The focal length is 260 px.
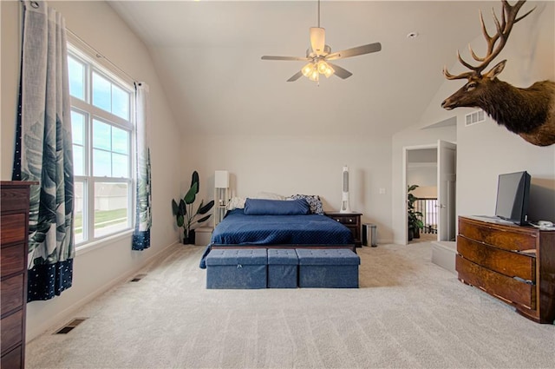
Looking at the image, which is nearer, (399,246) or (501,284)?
(501,284)

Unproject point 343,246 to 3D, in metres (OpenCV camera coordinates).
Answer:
(0.88, 0.82, 3.43)

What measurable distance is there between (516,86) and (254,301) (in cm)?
379

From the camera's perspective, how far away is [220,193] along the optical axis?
5469 mm

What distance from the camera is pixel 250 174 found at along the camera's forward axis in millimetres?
5547

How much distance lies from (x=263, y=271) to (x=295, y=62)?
3.17 m

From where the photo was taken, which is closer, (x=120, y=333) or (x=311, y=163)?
(x=120, y=333)

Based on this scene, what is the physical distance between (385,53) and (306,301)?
364 centimetres

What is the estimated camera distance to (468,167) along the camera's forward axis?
3717mm

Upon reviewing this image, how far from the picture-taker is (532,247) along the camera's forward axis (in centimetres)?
226

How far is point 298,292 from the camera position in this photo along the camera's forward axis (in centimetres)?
286

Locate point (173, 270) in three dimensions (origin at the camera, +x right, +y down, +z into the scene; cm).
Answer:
(-144, 118, 356)

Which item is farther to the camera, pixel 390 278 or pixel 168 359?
pixel 390 278

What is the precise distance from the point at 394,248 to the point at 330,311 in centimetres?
304

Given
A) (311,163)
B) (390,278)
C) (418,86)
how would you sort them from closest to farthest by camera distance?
(390,278), (418,86), (311,163)

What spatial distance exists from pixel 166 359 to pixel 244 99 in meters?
4.08

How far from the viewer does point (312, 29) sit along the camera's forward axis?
238cm

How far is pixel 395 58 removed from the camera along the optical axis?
398 centimetres

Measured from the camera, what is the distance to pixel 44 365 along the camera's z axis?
5.55 ft

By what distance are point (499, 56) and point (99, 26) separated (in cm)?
466

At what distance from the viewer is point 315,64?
2.61 m

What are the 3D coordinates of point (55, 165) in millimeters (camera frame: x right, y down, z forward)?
(-1760, -152, 2057)

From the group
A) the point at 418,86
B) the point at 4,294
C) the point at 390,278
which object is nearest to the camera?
the point at 4,294
